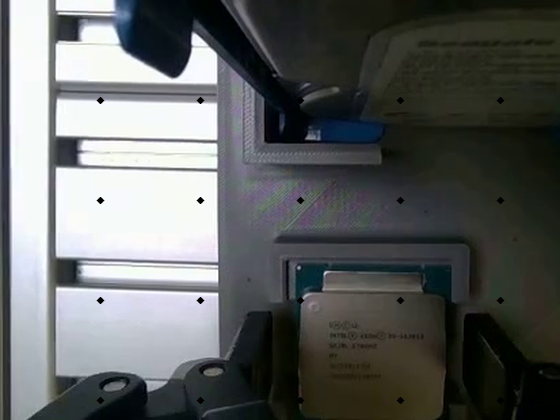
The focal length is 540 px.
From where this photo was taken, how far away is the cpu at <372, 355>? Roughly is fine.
approx. 151 millimeters
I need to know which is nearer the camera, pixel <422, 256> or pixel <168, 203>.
pixel <422, 256>
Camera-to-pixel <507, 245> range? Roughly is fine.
approx. 158 millimeters
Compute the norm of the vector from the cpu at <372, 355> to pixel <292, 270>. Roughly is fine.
approx. 33 millimeters
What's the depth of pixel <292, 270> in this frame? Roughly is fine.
approx. 156 millimeters
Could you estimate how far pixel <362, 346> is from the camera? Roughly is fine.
approx. 151 millimeters
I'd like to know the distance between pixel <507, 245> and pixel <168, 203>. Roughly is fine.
approx. 106 millimeters
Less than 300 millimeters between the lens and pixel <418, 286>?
yep
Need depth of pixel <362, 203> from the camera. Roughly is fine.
approx. 161 millimeters
